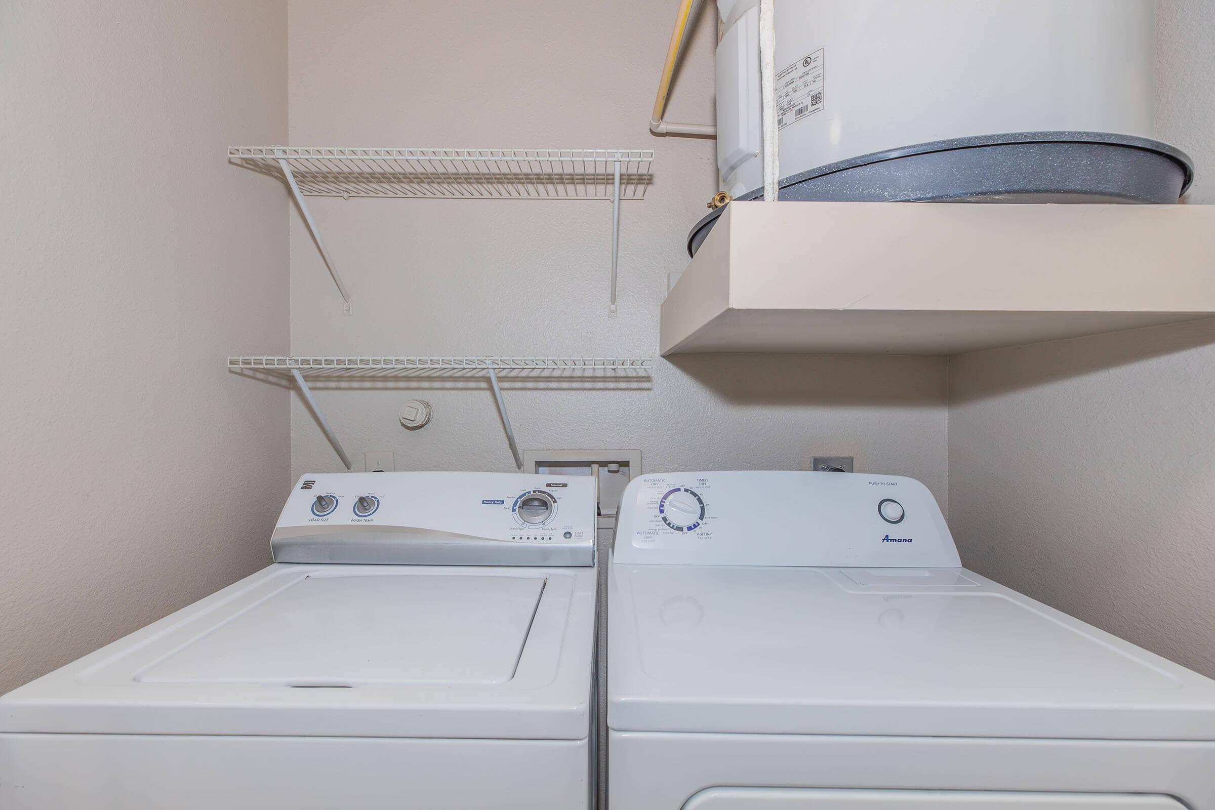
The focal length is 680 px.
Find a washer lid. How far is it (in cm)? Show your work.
Position in the image: (365, 633)
Edges: (135, 677), (532, 614)
Size in pixels = sqrt((532 - 135)**2 + (677 - 614)**2) = 402 px
Real size ~ 52.0 cm
Depth = focal length * real size / size in pixels = 680 * 52.0 / 402 = 88.0 cm
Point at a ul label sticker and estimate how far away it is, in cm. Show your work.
Position in the image: (800, 90)
Edges: (781, 129), (820, 47)
Size in pixels = sqrt((820 - 781)**2 + (129 - 47)**2) = 91 px
Real size ~ 12.7 cm
Depth = focal length * real size / size in pixels = 680 * 12.7 / 91 = 94.9 cm
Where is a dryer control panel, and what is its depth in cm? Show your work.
Position in the image: (782, 521)
Edges: (620, 516), (948, 528)
Size in pixels = sqrt((948 - 620)**2 + (528 - 516)**2) = 328 px
Real size ~ 57.1 cm
Depth = focal length * real size / size in pixels = 680 * 57.1 / 328 = 118.4 cm
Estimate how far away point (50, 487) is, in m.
0.934
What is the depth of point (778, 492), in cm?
119.3
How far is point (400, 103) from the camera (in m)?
1.493
